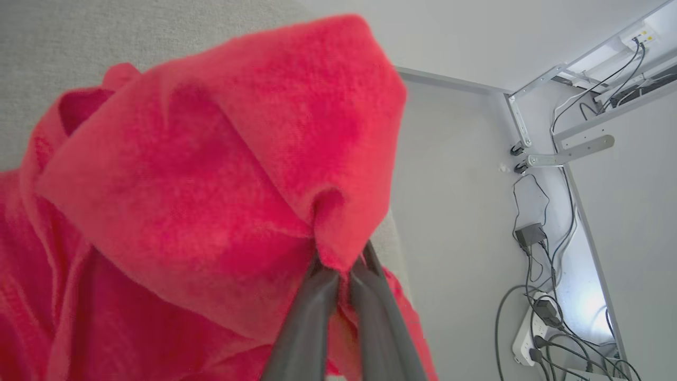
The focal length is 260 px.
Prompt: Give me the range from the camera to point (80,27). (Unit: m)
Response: 0.191

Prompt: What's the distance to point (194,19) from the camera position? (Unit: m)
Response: 0.241

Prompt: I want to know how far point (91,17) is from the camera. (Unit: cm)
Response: 19.7

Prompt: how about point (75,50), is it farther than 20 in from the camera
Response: no

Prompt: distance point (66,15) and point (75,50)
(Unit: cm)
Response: 3.9

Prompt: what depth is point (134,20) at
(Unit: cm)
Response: 21.3

